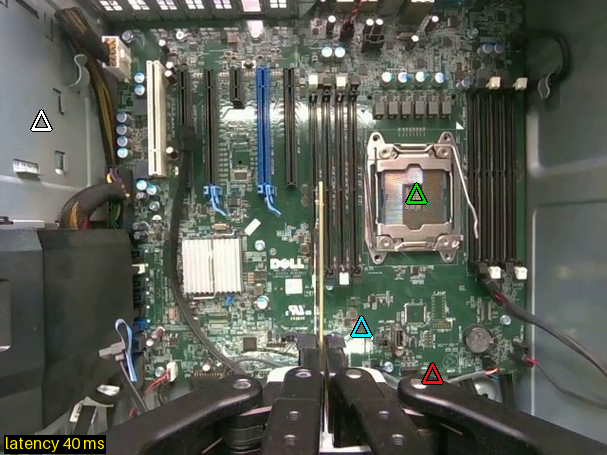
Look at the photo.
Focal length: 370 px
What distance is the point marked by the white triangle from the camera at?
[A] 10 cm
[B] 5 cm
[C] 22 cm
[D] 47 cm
[C] 22 cm
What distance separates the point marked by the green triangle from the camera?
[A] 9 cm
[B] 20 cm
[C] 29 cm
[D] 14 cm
[C] 29 cm
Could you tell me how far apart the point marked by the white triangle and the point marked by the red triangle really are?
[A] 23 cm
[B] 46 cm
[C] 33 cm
[C] 33 cm
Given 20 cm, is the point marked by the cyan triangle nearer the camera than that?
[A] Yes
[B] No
[B] No
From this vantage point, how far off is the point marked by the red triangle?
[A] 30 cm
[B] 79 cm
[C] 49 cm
[A] 30 cm
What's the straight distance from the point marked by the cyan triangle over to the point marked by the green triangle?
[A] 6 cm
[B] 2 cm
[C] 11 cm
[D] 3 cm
[C] 11 cm
